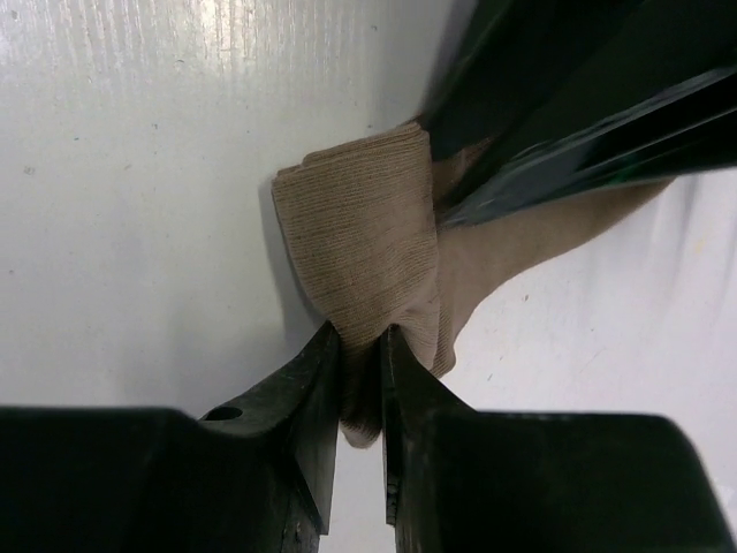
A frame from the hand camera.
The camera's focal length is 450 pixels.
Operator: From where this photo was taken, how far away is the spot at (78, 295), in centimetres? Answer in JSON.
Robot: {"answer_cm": 12.1}
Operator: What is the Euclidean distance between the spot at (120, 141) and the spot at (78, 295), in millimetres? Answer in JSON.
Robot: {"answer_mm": 43}
